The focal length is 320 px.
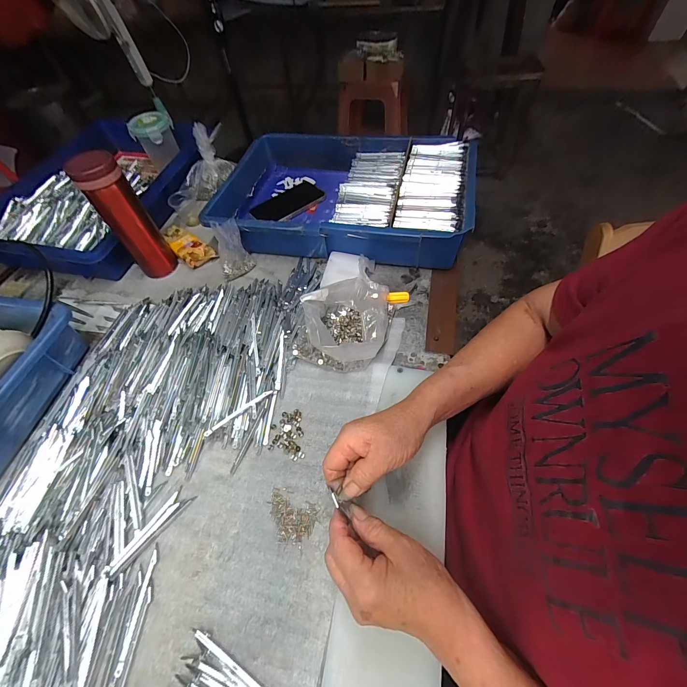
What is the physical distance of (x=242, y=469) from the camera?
1.185ft

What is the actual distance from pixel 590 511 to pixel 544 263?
131.7 cm

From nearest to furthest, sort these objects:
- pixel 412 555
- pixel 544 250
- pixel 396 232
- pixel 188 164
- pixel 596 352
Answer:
pixel 596 352
pixel 412 555
pixel 396 232
pixel 188 164
pixel 544 250

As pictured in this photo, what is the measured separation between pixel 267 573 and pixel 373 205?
514 mm

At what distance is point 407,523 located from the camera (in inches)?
12.34

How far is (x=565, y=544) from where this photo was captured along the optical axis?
7.67 inches

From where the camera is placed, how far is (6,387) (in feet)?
1.17

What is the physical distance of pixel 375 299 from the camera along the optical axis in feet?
1.38

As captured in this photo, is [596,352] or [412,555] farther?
[412,555]

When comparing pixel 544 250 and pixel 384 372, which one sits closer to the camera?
pixel 384 372

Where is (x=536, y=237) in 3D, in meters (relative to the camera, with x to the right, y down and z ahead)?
(0.806, -0.442, 1.322)

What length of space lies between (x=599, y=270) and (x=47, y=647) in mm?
564

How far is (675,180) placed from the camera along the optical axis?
1.28 metres

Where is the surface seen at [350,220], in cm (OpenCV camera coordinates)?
(1.2, -20.3, 52.4)

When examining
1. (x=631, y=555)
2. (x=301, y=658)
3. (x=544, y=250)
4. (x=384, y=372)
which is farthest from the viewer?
(x=544, y=250)

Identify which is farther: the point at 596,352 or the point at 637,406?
the point at 596,352

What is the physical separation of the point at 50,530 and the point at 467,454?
430 millimetres

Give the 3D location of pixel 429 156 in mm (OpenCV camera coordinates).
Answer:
(149, -324, 551)

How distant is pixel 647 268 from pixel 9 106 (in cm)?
232.1

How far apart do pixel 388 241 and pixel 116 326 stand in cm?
42.4

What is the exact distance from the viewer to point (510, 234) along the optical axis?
4.421 ft

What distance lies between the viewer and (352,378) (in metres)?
0.41

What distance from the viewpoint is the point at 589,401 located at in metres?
0.21
